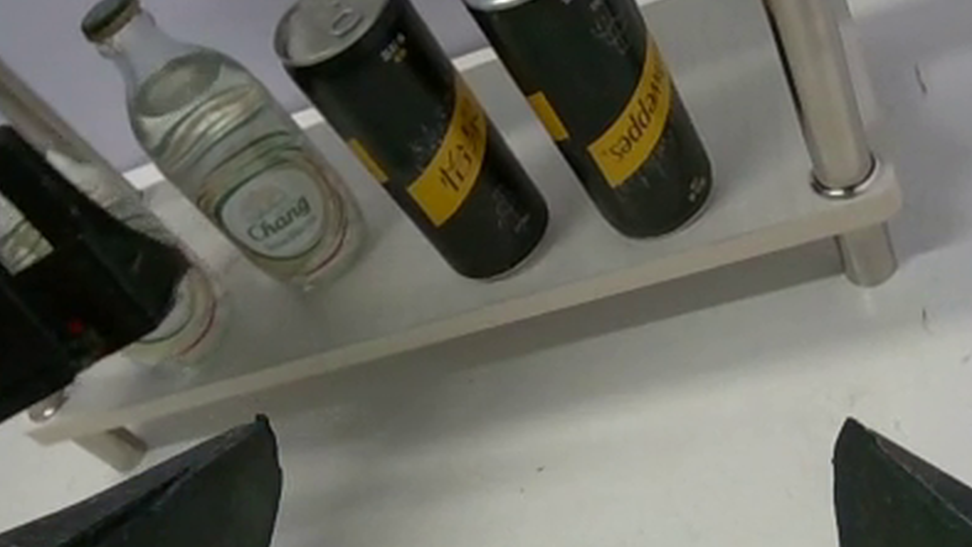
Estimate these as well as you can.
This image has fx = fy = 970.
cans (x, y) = <590, 80>
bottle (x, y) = <233, 168>
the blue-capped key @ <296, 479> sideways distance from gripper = no blue-capped key in view
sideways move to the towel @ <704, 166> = towel not visible
